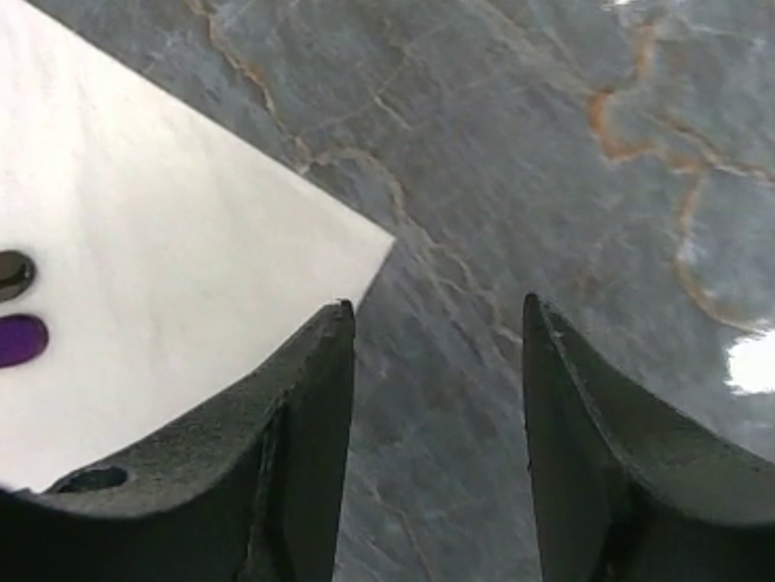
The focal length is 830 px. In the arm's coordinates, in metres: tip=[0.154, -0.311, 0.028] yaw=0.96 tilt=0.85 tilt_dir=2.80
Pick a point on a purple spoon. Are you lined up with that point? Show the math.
Purple spoon: pixel (7, 341)
Going straight down, the gripper lands at: (464, 305)
Offset right in the picture ≈ -0.108 m
Offset up in the picture ≈ -0.012 m
Picture right, in the arm's axes = (cos(yaw), sin(yaw)) = (cos(0.96), sin(0.96)) = (0.574, 0.819)
Picture up, in the arm's axes = (-sin(yaw), cos(yaw)) = (-0.819, 0.574)
Move = offset right × picture right + offset up × picture up = -0.108 × (0.574, 0.819) + (-0.012) × (-0.819, 0.574) = (-0.052, -0.095) m
Goal = tip + move = (0.154, -0.311) + (-0.052, -0.095) = (0.102, -0.406) m
Length of the move = √((-0.052)² + (-0.095)²) = 0.108 m
Lined up (within 0.02 m)? 0.108 ≥ 0.02, so no
